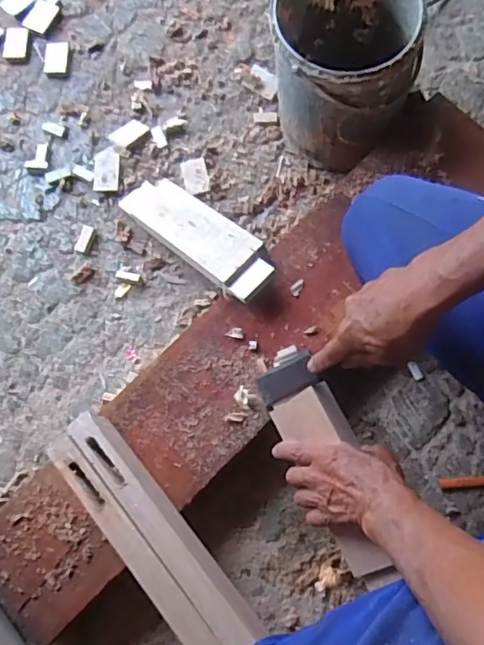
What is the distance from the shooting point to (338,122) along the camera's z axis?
70.7cm

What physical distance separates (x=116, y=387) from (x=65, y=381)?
0.247ft

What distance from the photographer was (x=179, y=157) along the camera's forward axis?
33.04 inches

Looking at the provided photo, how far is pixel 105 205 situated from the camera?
0.828 metres

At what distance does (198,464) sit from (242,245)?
269mm

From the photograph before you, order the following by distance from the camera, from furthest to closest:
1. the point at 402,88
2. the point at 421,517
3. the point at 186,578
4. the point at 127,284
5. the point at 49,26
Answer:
the point at 49,26 → the point at 127,284 → the point at 402,88 → the point at 186,578 → the point at 421,517

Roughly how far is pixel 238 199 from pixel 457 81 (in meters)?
0.375

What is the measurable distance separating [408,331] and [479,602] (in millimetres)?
216

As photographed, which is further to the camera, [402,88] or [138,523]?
[402,88]

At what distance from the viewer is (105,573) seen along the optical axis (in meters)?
0.604

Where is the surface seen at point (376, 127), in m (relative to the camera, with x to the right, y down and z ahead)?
(0.175, -0.250, 0.724)

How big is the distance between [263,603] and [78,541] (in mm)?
232

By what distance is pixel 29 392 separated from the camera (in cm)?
75.8

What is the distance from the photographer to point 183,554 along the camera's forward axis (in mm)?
543

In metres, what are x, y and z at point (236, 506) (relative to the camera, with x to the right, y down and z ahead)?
(-0.007, 0.233, 0.677)

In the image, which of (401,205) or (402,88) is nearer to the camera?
(401,205)

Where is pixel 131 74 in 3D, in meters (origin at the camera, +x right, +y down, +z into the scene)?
(-0.164, -0.374, 0.896)

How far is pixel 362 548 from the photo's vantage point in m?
0.566

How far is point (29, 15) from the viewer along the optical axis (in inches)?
36.57

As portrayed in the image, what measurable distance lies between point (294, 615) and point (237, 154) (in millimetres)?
638

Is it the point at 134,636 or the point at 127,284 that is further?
the point at 127,284

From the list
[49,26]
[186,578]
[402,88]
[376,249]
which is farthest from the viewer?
[49,26]

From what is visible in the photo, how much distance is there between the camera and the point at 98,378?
2.488ft
